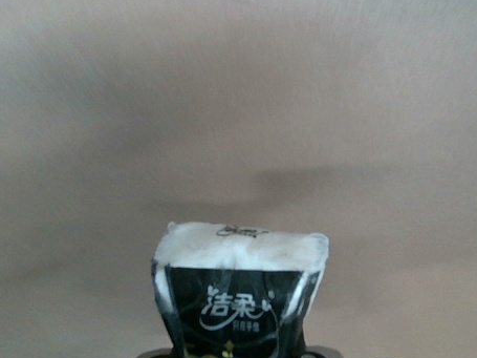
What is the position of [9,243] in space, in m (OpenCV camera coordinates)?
(-0.105, 0.030, 0.195)

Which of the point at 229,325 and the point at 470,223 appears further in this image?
the point at 470,223

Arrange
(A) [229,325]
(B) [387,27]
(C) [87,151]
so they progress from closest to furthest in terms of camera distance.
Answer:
(A) [229,325] < (B) [387,27] < (C) [87,151]

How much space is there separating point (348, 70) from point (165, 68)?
0.232 ft

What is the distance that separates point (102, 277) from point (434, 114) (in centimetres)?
16.7

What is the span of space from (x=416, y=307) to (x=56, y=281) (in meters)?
0.178

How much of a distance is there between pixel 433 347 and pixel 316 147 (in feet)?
0.425

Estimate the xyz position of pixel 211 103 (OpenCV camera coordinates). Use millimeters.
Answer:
(-11, -30, 163)

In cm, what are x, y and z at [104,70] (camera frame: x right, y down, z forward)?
(-5.2, -4.2, 16.1)

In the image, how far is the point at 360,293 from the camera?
195 mm

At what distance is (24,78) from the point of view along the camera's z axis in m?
0.164

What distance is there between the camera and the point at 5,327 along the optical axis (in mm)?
215

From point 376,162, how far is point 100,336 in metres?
0.163

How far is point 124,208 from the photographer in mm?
184

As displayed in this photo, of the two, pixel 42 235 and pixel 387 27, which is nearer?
pixel 387 27

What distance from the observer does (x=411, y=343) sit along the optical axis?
0.205 m

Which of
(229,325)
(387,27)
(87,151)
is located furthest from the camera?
(87,151)

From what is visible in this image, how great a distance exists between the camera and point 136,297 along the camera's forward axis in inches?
8.00

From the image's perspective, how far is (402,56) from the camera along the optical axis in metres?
0.151

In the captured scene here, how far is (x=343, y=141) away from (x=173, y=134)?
0.230 ft

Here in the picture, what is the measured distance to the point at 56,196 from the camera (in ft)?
0.603

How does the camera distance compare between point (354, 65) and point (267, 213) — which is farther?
point (267, 213)

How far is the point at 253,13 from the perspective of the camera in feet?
0.488
